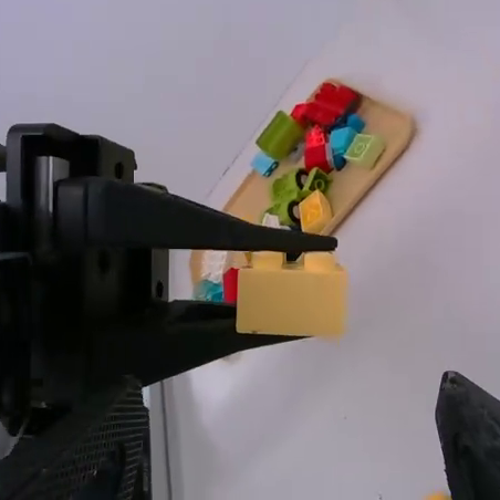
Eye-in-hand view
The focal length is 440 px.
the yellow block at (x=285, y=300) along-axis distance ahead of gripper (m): 0.04
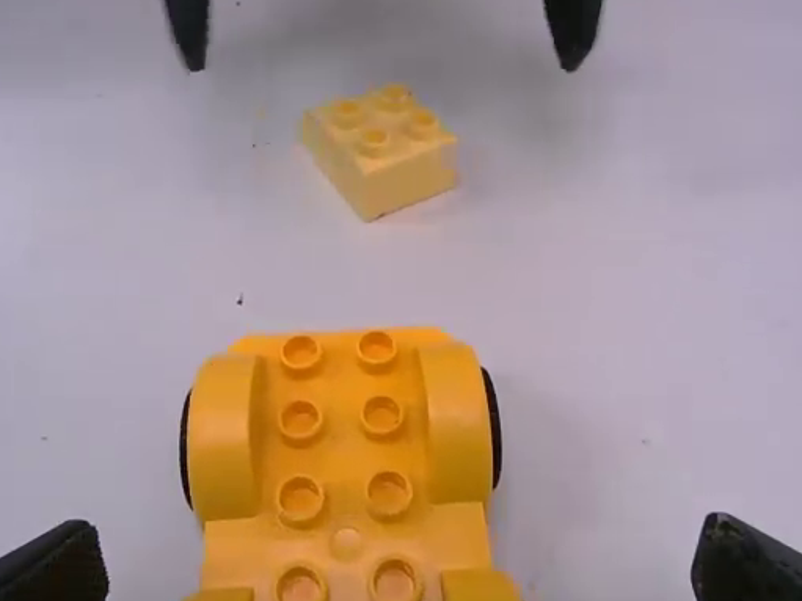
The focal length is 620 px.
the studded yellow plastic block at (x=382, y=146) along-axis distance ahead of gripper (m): 0.12
